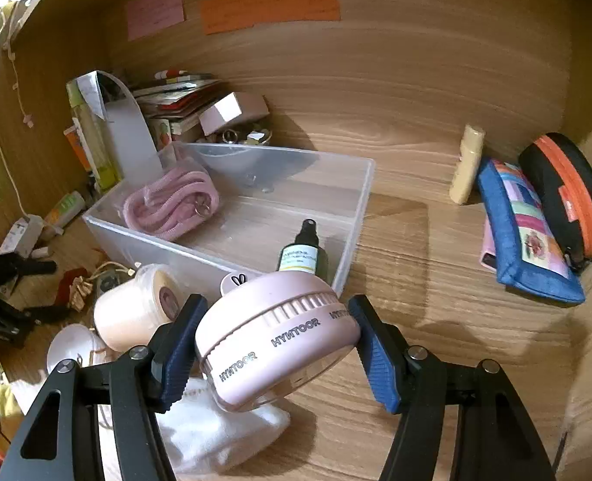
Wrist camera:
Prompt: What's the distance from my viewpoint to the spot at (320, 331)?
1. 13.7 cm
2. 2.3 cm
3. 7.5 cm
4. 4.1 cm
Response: 3

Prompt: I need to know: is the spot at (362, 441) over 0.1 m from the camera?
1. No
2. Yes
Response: 2

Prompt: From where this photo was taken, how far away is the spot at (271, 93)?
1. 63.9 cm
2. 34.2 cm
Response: 2

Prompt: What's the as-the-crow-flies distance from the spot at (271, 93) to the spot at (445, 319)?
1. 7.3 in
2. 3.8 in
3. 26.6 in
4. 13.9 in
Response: 4

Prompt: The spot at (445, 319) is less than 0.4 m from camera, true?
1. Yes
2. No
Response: 1

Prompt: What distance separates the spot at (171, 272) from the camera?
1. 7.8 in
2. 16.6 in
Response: 1

